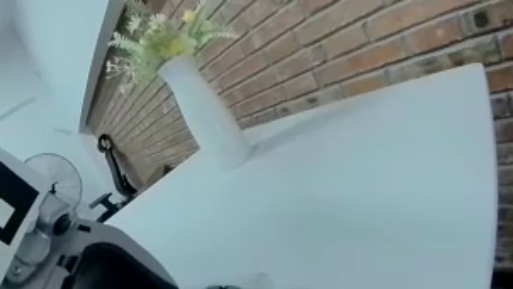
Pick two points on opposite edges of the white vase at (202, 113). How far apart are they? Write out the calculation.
Real span ≈ 7.8 cm
Endpoints: (187, 124), (221, 101)
Span in pixels = √((221 - 187)² + (124 - 101)²) = 41 px
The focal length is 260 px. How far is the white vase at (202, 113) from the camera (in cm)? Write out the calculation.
Distance from the camera = focal length · real span / span in pixels = 260 · 7.8 / 41 = 49.5 cm
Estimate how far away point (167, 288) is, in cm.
21.7
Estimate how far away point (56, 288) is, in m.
0.154
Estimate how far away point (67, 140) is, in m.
2.834
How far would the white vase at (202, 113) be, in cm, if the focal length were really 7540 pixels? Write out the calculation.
Distance from the camera = focal length · real span / span in pixels = 7540 · 7.8 / 41 = 1434.4 cm
